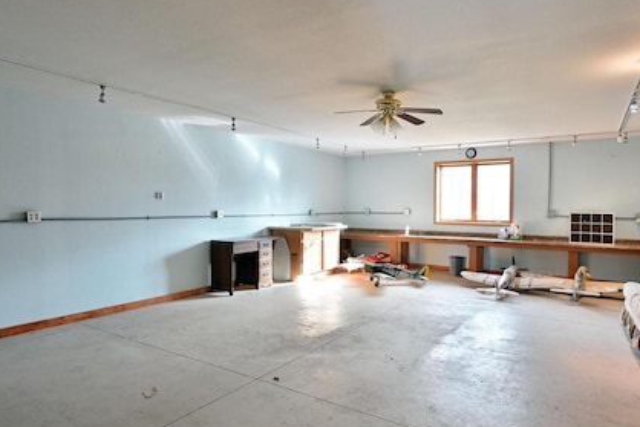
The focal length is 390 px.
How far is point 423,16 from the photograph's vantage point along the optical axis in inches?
96.4

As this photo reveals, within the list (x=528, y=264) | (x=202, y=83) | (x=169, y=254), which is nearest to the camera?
(x=202, y=83)

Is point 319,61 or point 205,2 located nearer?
point 205,2

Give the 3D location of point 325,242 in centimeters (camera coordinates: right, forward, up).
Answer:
(13, 785, -59)

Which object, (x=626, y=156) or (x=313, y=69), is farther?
(x=626, y=156)

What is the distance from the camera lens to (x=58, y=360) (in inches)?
142

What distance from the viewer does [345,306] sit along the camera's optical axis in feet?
17.6

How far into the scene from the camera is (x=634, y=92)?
396 cm

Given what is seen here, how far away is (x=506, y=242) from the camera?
6.85 m

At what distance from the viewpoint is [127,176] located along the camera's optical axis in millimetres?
5339

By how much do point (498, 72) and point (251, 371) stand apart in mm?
3427

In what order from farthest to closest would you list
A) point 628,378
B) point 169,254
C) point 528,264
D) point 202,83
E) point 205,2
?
point 528,264
point 169,254
point 202,83
point 628,378
point 205,2

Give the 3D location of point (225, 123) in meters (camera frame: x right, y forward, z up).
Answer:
(-1.41, 5.90, 1.37)

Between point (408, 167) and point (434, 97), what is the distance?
453cm

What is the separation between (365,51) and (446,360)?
2.74 metres

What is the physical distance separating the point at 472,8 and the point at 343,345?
10.1ft

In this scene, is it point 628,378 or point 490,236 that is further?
point 490,236

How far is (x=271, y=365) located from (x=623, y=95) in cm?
461

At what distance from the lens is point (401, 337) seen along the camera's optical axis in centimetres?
406

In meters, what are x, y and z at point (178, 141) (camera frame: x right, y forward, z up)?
(-2.12, 5.94, 1.09)

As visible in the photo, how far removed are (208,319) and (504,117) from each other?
470 centimetres

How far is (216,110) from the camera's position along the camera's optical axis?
513cm

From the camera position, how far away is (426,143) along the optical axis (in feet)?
24.3
